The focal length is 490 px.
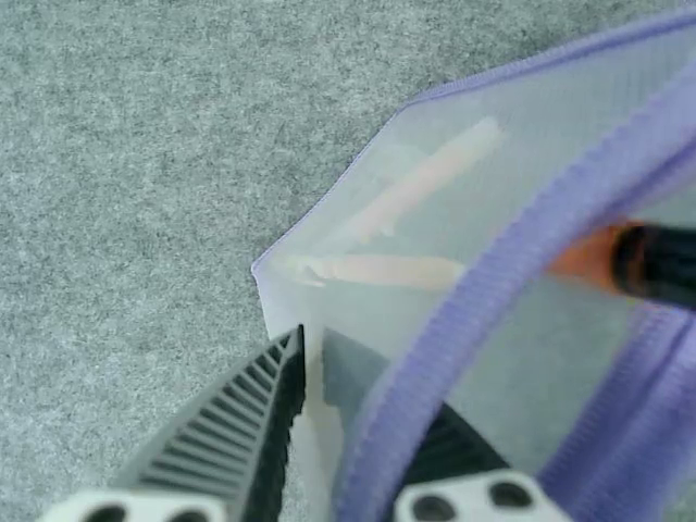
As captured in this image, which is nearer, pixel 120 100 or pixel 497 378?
pixel 497 378

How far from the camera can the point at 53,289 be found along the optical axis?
27.7 centimetres

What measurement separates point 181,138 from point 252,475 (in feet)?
0.763

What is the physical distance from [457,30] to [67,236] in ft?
0.802

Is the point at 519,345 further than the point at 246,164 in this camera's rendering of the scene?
No

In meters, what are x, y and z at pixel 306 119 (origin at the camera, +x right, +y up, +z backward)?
(-0.022, 0.079, -0.272)

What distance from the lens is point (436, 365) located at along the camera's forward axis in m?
0.083

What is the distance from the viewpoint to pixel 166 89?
0.278m

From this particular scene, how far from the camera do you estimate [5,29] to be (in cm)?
28.5

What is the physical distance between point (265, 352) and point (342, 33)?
0.702 ft

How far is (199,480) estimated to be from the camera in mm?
82

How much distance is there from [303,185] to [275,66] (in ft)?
0.224

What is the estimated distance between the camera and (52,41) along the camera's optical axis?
0.929 feet

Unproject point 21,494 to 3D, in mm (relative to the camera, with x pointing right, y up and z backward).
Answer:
(-181, -130, -273)

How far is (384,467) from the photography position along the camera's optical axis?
8.0 cm

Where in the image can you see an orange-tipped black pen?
(594, 259)

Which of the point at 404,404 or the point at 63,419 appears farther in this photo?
the point at 63,419

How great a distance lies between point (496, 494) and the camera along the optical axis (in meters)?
0.073
